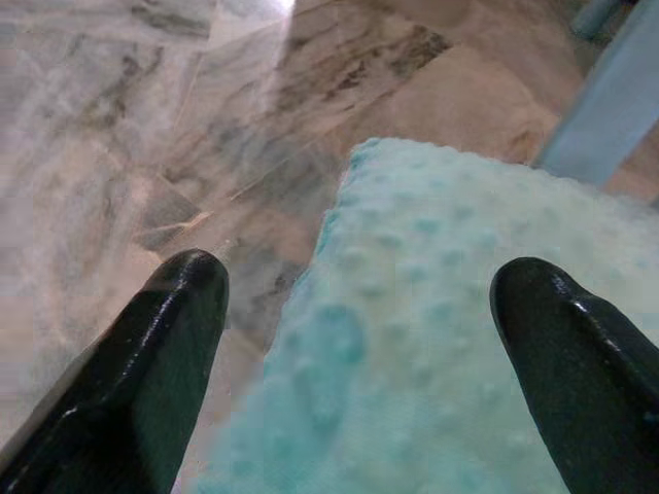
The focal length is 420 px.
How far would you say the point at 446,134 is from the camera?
84.1cm

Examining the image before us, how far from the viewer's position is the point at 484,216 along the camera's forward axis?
0.208 metres

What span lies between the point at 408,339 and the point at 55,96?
0.828 metres

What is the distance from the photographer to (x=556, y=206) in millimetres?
223

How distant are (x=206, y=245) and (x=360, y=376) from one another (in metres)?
0.511

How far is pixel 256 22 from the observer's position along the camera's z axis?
0.923m

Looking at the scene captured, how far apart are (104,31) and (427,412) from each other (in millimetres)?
979

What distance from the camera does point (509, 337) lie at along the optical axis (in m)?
0.096

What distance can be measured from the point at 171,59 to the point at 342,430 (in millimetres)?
870

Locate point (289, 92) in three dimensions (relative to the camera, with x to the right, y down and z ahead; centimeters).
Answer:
(-8.9, -31.4, 82.8)

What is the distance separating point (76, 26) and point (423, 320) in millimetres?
981

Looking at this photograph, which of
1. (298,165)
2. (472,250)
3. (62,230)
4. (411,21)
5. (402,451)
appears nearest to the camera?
(402,451)

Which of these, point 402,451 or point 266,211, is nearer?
point 402,451

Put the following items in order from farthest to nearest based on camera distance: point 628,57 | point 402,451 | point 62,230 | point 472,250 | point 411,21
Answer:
point 411,21 > point 62,230 > point 628,57 > point 472,250 > point 402,451

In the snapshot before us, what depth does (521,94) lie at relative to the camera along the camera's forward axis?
3.143 feet

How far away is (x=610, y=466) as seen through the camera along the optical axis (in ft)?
0.212

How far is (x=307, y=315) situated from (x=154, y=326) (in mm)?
113

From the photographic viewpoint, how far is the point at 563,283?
0.270 ft

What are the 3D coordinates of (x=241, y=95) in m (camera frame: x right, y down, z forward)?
(-0.180, -0.299, 0.802)

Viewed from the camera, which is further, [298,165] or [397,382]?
[298,165]

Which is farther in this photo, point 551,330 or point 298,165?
point 298,165

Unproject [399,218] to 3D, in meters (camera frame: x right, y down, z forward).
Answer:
(0.031, -0.015, 0.204)

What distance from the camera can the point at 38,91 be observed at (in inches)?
28.69
